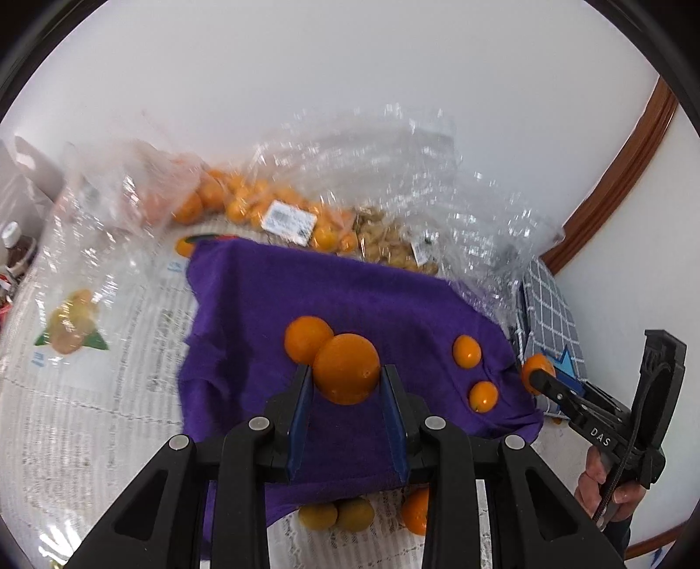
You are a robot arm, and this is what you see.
Q: Look at the yellow-green round fruit seen at (314, 516). Is the purple towel seen at (251, 289) farther from the camera than that, or closer?
A: Farther.
Q: Compared with 1.7 centimeters, is the orange seen at (346, 364) narrower?
A: No.
Q: Tell me: is the purple towel seen at (251, 289) closer to or farther from the camera than the orange seen at (346, 364)?
A: Farther.
Q: For the orange seen at (346, 364) to reach the yellow-green round fruit seen at (314, 516), which vertical direction in the image does it need to move?
A: Down.
Q: Given the yellow-green round fruit seen at (314, 516), is the purple towel seen at (251, 289) down or up from it in the picture?
A: Up.
